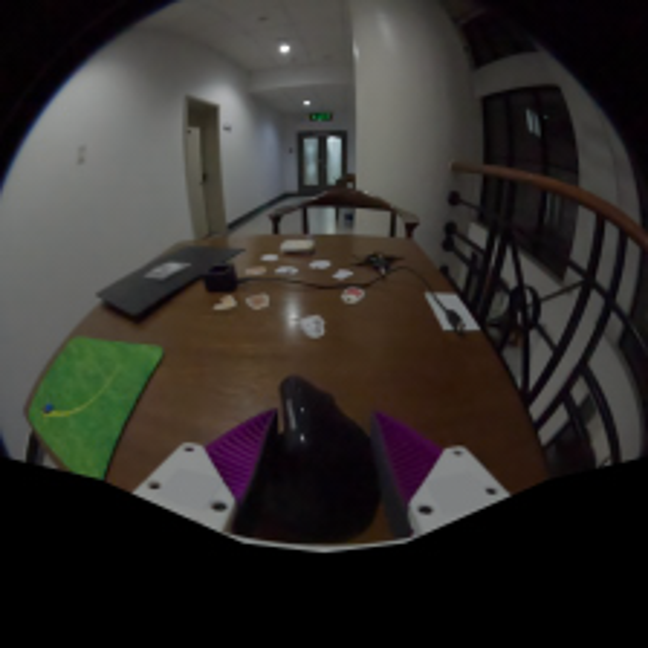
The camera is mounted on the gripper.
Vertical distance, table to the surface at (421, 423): 0.0 centimetres
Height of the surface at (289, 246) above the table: 2.0 centimetres
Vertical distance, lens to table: 18.1 centimetres
